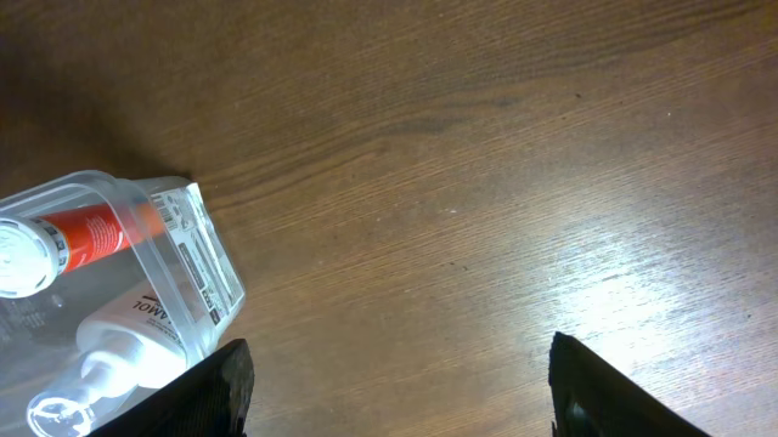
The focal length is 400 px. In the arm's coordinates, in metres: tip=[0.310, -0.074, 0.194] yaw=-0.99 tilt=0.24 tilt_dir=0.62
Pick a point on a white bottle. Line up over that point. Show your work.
White bottle: at (134, 353)
Where the gripper would land: (389, 211)
Gap right in the image ≈ -0.134 m
Gap up in the image ≈ -0.059 m
Image right, in the arm's axes = (cos(yaw), sin(yaw)) = (cos(-0.99), sin(-0.99)) = (0.549, -0.836)
Image up, in the arm's axes = (-sin(yaw), cos(yaw)) = (0.836, 0.549)
Move = gap right * image right + gap up * image up = -0.134 * (0.549, -0.836) + (-0.059) * (0.836, 0.549) = (-0.123, 0.080) m
Goal = tip + move = (0.310, -0.074) + (-0.123, 0.080) = (0.187, 0.006) m
Length of the move = sqrt((-0.123)^2 + 0.080^2) = 0.147 m
Lined up before the move (within 0.02 m)? 0.147 >= 0.02, so no
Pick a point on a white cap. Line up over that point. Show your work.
White cap: at (28, 247)
Where the gripper would land: (389, 211)
Gap right in the image ≈ -0.147 m
Gap up in the image ≈ 0.010 m (as if seen from straight overhead; perspective puts the point's pixel below the landing spot)
Image right, in the arm's axes = (cos(yaw), sin(yaw)) = (cos(-0.99), sin(-0.99)) = (0.549, -0.836)
Image up, in the arm's axes = (-sin(yaw), cos(yaw)) = (0.836, 0.549)
Move = gap right * image right + gap up * image up = -0.147 * (0.549, -0.836) + 0.010 * (0.836, 0.549) = (-0.072, 0.128) m
Goal = tip + move = (0.310, -0.074) + (-0.072, 0.128) = (0.238, 0.054) m
Length of the move = sqrt((-0.072)^2 + 0.128^2) = 0.147 m
Lined up before the move (within 0.02 m)? 0.147 >= 0.02, so no
